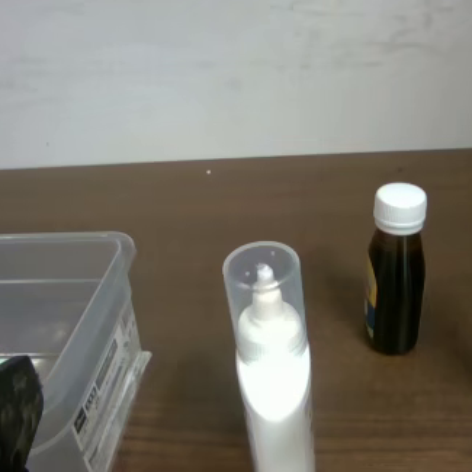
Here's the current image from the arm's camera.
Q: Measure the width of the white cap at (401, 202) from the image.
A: 2.9 centimetres
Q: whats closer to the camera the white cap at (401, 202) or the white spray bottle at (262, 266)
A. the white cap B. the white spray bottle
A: B.
